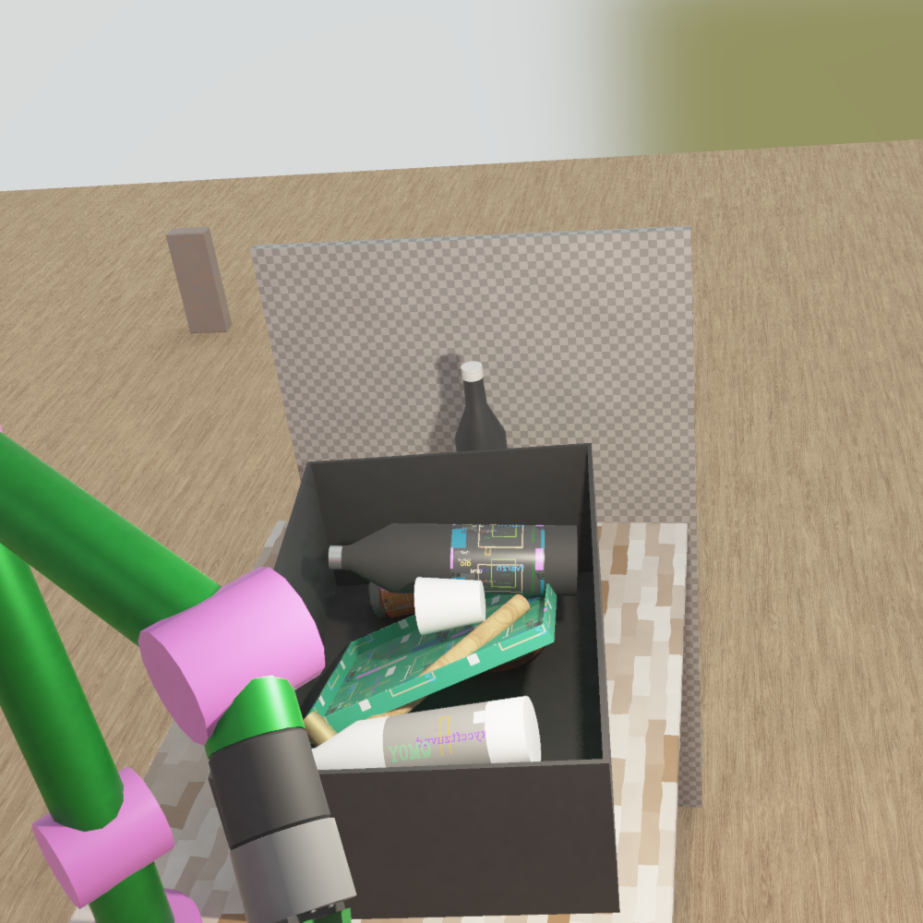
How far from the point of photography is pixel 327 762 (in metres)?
1.30

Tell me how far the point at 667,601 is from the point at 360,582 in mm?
455

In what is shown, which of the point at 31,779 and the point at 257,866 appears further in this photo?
the point at 31,779

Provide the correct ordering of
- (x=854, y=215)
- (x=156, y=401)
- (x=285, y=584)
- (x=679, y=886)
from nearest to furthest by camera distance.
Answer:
(x=285, y=584), (x=679, y=886), (x=156, y=401), (x=854, y=215)

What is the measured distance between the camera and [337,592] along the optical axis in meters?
1.84

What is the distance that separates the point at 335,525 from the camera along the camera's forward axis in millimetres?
1792

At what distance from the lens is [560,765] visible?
1.20 meters

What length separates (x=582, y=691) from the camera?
62.79 inches

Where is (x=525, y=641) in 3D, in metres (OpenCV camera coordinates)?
(0.070, 0.198, 1.354)

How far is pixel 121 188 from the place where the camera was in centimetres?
629.4

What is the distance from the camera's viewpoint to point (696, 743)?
7.686ft

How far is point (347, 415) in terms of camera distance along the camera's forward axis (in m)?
2.08

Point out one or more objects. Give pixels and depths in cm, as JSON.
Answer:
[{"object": "tray", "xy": [415, 653], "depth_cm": 156.2}]

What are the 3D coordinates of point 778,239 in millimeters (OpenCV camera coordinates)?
(1226, -858, 4773)

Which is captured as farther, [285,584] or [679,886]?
[679,886]

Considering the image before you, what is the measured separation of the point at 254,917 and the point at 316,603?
87.6 centimetres

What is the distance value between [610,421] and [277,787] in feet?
4.03

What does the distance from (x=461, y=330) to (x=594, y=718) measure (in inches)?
27.17
